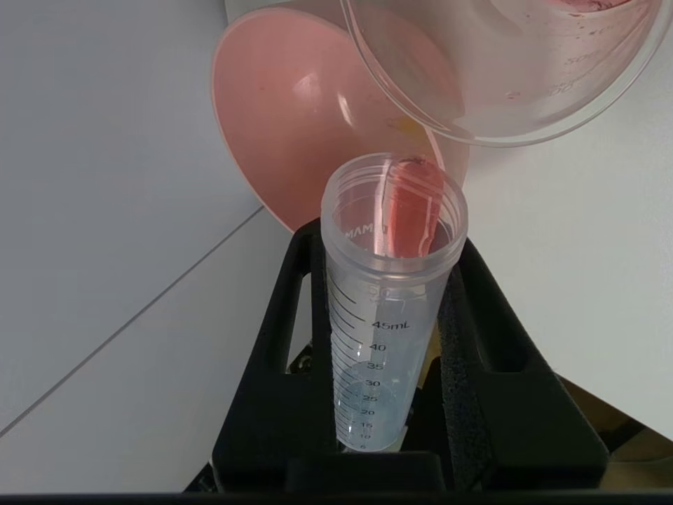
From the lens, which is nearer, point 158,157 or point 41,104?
point 41,104

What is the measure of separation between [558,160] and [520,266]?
89mm

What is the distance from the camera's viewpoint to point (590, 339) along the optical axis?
308 millimetres

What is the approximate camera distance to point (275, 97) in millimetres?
270

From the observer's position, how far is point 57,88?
9.61 inches

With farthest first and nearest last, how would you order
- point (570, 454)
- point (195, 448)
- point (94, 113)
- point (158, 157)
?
1. point (195, 448)
2. point (158, 157)
3. point (94, 113)
4. point (570, 454)

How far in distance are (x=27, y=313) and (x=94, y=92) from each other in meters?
0.151

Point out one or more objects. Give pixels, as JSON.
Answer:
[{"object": "tube", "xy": [389, 295]}]

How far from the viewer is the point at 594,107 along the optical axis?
105 mm

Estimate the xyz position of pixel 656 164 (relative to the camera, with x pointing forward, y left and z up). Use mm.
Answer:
(209, -151, 41)

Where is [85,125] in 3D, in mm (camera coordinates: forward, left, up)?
(268, 149, 75)

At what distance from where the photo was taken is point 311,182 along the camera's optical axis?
301mm

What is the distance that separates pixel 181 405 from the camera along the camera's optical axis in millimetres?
508

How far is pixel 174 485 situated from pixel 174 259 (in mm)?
362

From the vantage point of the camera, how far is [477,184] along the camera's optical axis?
0.929ft

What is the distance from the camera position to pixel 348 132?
293 mm

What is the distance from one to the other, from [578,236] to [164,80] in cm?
27.8

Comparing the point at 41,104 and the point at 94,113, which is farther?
the point at 94,113
